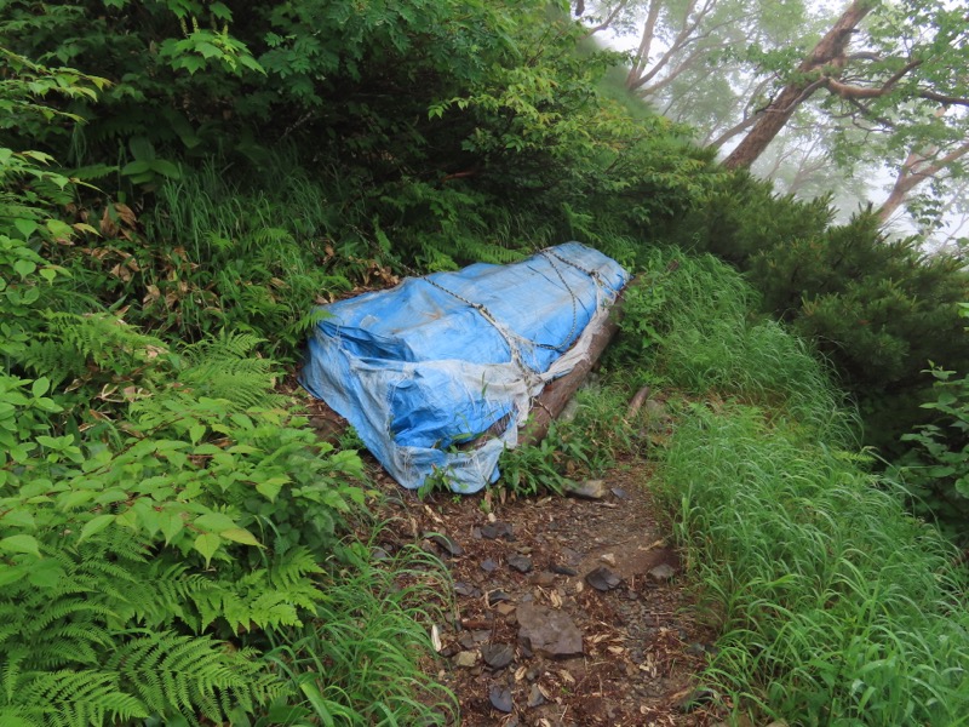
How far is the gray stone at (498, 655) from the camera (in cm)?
201.8
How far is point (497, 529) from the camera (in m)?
2.711
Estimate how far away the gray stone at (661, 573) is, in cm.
246.9
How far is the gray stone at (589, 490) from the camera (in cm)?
308.0
